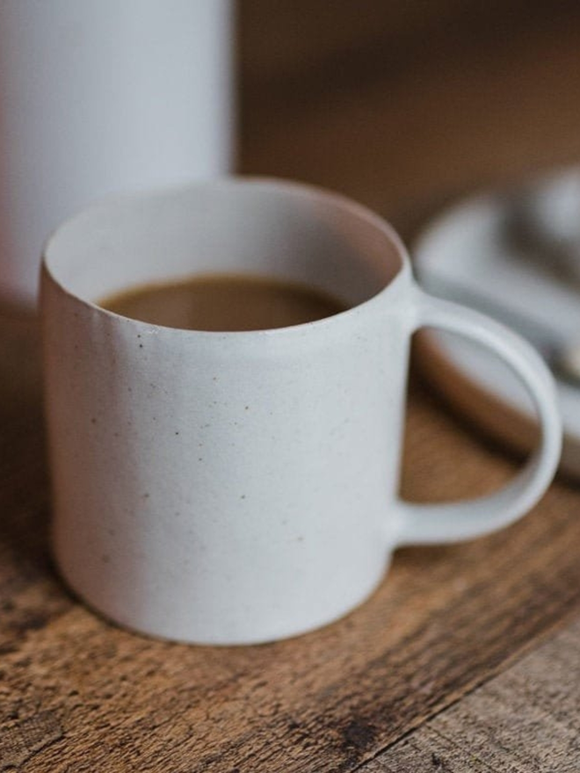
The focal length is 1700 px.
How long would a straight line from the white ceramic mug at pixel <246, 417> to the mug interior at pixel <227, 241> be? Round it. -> 0.08 meters
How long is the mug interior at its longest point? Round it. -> 0.09 meters
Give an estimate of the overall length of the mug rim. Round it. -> 0.09 meters
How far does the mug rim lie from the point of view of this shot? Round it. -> 0.43 meters
